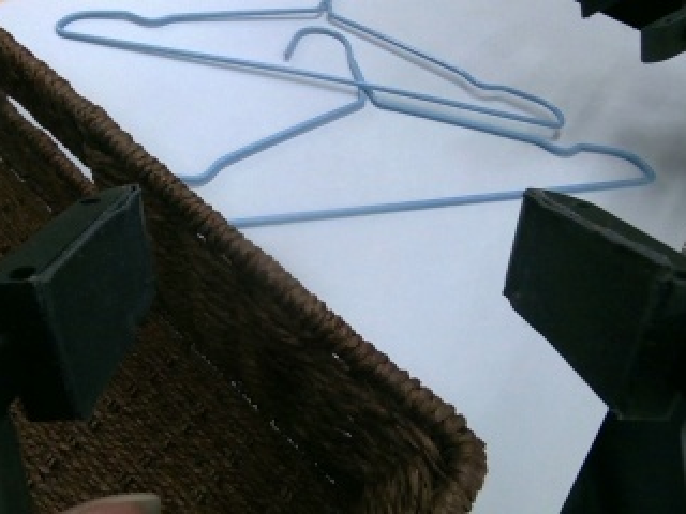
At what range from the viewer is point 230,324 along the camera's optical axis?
15.6 cm

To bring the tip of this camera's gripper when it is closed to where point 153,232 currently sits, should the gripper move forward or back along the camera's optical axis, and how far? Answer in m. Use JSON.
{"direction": "forward", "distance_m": 0.047}

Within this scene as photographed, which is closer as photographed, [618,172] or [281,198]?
[281,198]

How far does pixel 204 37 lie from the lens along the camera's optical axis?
1.192 ft

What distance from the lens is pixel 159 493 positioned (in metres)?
0.183

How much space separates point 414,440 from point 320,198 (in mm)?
205

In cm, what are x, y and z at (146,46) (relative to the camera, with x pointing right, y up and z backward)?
(-14.9, 16.0, -33.9)

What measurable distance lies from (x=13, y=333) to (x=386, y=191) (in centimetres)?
26.4

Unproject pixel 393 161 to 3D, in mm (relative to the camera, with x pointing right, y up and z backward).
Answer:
(34, 66, -327)

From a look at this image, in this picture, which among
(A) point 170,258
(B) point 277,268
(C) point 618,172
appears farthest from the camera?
(C) point 618,172

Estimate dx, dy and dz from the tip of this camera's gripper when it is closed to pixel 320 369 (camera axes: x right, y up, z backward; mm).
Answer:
(-2, -35, -19)

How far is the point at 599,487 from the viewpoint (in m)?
0.232

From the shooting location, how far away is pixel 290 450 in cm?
20.4

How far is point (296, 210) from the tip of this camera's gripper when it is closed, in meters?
0.182

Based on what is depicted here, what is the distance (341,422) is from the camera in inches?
5.34

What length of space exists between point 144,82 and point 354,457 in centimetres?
29.5

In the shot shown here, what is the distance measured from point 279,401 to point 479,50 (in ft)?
1.242

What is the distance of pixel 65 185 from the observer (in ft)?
0.650

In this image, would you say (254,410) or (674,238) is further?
(674,238)

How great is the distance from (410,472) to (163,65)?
333mm

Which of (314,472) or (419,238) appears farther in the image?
(419,238)

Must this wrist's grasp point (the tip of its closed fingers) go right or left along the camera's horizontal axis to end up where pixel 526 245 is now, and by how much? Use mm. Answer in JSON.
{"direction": "right", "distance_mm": 42}

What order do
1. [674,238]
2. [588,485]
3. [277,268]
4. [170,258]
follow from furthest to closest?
[674,238] → [588,485] → [170,258] → [277,268]

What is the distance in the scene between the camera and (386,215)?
0.980 feet

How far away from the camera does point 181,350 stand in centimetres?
21.9

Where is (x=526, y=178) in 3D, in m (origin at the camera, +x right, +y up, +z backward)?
(0.130, 0.056, -0.345)

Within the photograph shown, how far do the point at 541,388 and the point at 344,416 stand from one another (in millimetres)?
162
